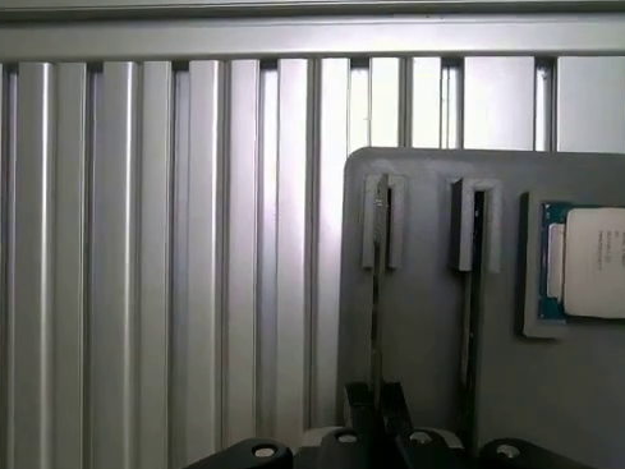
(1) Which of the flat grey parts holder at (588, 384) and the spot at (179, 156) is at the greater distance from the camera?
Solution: spot at (179, 156)
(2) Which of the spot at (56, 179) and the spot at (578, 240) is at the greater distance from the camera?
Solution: spot at (56, 179)
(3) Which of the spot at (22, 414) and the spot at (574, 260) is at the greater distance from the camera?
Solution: spot at (22, 414)
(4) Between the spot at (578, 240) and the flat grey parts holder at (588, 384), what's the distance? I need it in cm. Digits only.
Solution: 6.1
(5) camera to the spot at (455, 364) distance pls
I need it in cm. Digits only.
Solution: 20.6
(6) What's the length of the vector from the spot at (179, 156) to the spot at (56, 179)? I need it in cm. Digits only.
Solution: 5.8
